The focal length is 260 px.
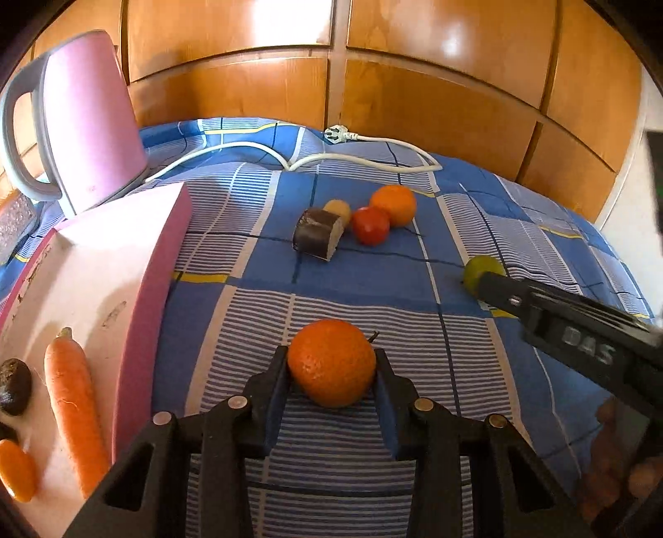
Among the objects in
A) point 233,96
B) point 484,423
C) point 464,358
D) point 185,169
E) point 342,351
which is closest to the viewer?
point 484,423

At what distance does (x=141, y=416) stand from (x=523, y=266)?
0.983ft

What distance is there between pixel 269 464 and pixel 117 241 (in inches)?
8.45

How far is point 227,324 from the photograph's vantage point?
0.13 m

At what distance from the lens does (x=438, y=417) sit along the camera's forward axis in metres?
0.07

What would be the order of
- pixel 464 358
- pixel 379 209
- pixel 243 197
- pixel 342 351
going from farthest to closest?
pixel 243 197
pixel 379 209
pixel 464 358
pixel 342 351

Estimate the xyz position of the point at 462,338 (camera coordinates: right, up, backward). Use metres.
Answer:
(0.082, -0.031, -0.139)

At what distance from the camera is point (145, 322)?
0.330 feet

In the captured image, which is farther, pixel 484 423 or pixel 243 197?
pixel 243 197

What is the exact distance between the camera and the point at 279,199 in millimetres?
211

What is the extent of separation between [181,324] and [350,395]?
9.9 centimetres

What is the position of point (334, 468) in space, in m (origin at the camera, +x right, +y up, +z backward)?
(0.002, -0.075, -0.087)

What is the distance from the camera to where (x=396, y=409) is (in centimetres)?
7.4

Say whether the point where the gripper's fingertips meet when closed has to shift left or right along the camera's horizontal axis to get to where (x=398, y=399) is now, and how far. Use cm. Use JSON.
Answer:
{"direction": "right", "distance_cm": 2.4}

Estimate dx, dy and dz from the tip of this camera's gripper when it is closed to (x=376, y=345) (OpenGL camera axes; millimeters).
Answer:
(26, 4, -2)

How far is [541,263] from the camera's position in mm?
203

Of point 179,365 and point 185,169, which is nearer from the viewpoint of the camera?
point 179,365

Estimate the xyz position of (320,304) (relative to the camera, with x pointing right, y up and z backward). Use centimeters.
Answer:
(-0.5, -1.0, -14.7)

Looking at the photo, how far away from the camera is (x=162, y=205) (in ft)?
0.56

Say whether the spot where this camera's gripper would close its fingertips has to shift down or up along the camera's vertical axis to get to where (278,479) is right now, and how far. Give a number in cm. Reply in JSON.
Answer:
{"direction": "down", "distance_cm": 4.4}

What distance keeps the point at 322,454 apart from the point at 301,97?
427 millimetres

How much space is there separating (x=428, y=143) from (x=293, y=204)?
30.2 centimetres

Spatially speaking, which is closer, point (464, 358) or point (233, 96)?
point (464, 358)

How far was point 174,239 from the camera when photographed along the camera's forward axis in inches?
5.83

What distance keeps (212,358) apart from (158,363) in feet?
0.11

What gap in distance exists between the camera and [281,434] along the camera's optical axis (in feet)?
0.31

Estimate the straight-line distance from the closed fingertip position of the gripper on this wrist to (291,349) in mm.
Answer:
34
